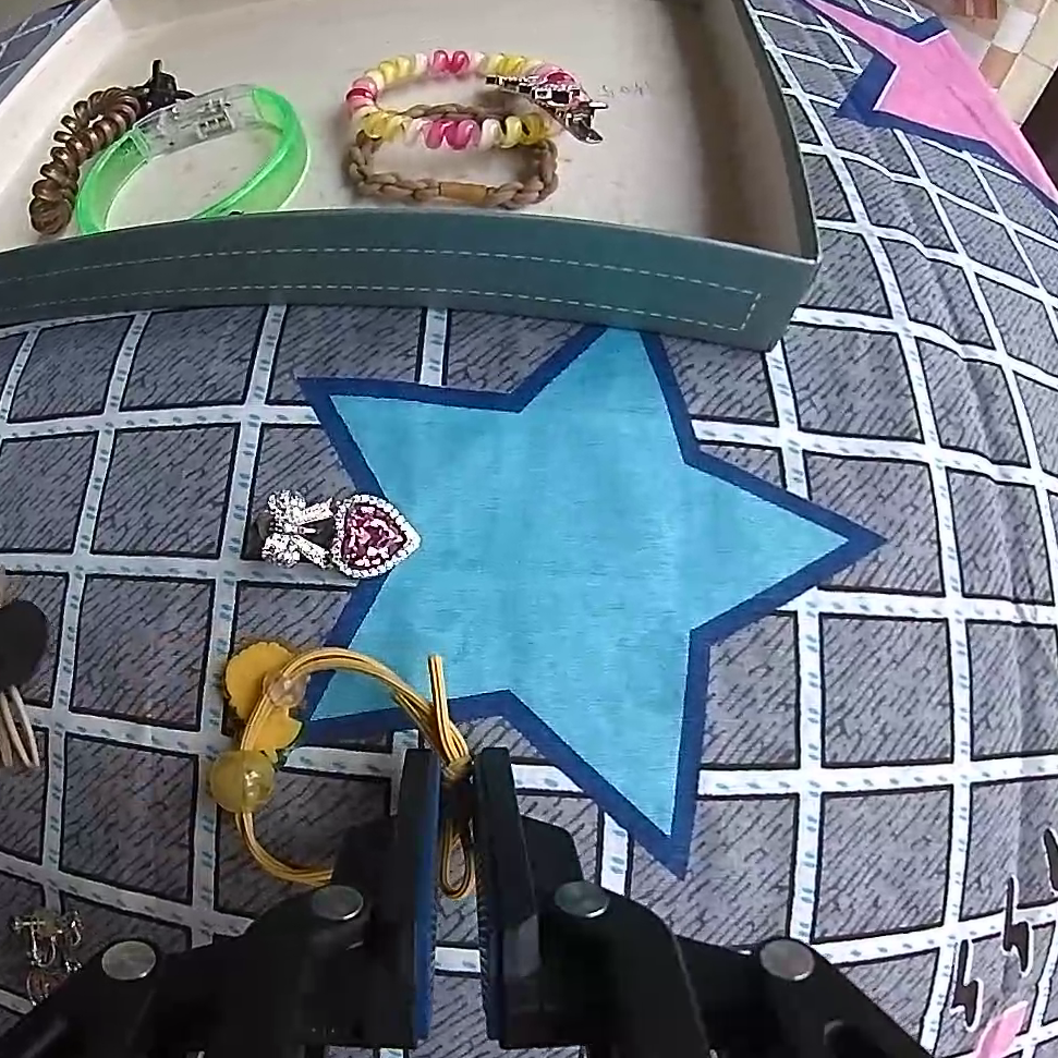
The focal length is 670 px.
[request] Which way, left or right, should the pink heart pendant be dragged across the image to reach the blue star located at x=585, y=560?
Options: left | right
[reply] right
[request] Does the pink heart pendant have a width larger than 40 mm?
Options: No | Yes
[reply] No
